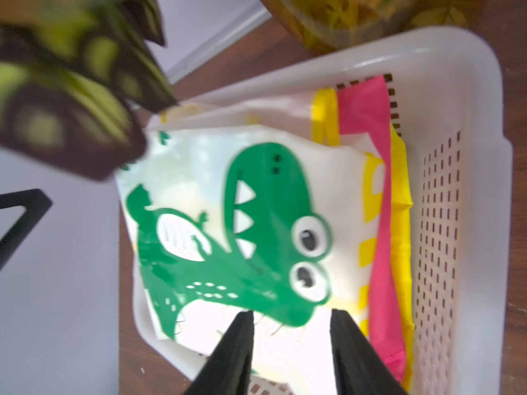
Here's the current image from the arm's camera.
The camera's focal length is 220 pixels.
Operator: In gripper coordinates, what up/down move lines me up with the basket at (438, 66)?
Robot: up 9.4 cm
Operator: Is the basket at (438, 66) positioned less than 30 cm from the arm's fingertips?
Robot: yes
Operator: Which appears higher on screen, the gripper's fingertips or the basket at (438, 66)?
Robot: the basket at (438, 66)
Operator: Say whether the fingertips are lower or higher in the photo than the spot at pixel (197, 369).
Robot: higher
